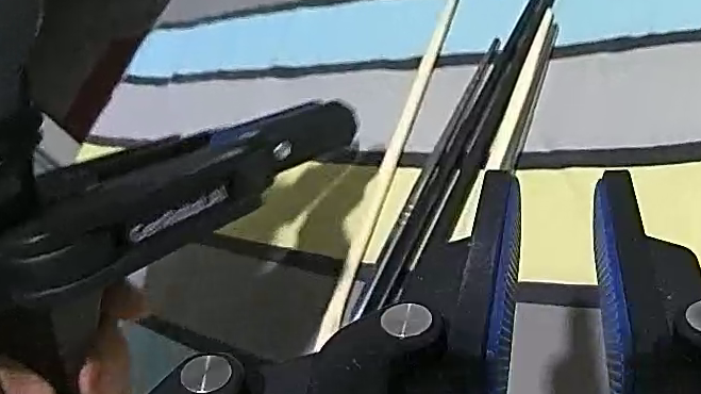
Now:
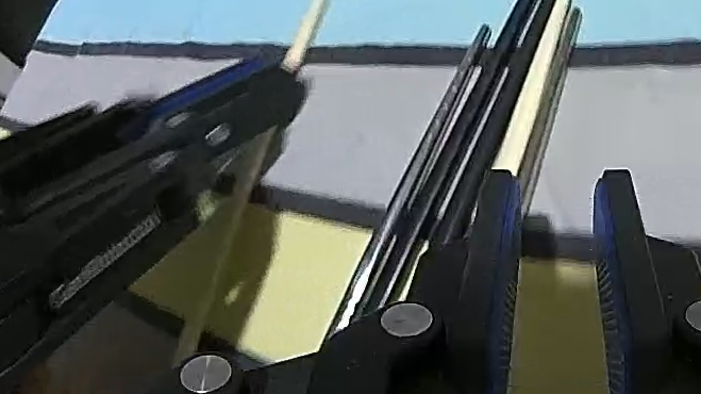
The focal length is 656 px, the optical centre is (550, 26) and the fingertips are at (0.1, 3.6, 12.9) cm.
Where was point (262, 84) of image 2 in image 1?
[321, 116]
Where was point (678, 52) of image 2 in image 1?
[617, 44]
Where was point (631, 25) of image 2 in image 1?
[591, 33]
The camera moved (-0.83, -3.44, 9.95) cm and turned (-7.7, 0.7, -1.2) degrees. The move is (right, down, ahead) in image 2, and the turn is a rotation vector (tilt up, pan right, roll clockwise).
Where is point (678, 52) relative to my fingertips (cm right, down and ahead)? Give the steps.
In image 1: (617, 44)
Lens distortion: small
Corrected for the turn = (617, 44) rotated by (7.7, -0.7, 1.2) degrees = (610, -43)
Disparity in y = -43 - 52 = -95 px
Pixels from centre = -43 - 26 = -69 px
Depth = (focal length * move down - pixels from centre * move ahead) / disparity = (656 * (-3.44) - (-69) * 9.95) / (-95) = (-2256.64 - (-686.55)) / (-95) = -1570.09 / (-95) = 16.5 cm
Right of the camera = (x - centre x) * depth / focal length = (678 - 550) * 16.5 / 656 = 3.2 cm
Down from the camera = (y - centre y) * depth / focal length = (52 - 26) * 16.5 / 656 = 0.7 cm
Offset = (right, down, depth) - fingertips = (3.2, 0.7, 16.5) - (0.1, 3.6, 12.9) = (3.1, -2.9, 3.6) cm
Would closing now pinch that exact spot? no
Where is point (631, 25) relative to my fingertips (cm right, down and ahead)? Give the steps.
In image 1: (591, 33)
Lens distortion: small
Corrected for the turn = (591, 33) rotated by (7.7, -0.7, 1.2) degrees = (584, -55)
Disparity in y = -55 - 25 = -80 px
Pixels from centre = -55 - 26 = -81 px
Depth = (focal length * move down - pixels from centre * move ahead) / disparity = (656 * (-3.44) - (-81) * 9.95) / (-80) = (-2256.64 - (-805.95)) / (-80) = -1450.69 / (-80) = 18.1 cm
Right of the camera = (x - centre x) * depth / focal length = (631 - 550) * 18.1 / 656 = 2.2 cm
Down from the camera = (y - centre y) * depth / focal length = (25 - 26) * 18.1 / 656 = 0.0 cm
Offset = (right, down, depth) - fingertips = (2.2, 0.0, 18.1) - (0.1, 3.6, 12.9) = (2.1, -3.6, 5.2) cm
Would closing now pinch that exact spot? no
